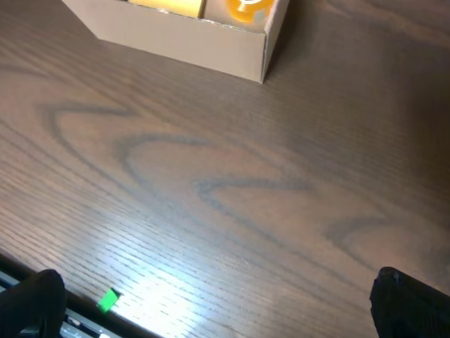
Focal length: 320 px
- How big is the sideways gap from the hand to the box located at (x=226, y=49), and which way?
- Right by 0.4 in.
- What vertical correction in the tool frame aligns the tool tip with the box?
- Up by 2.2 in.
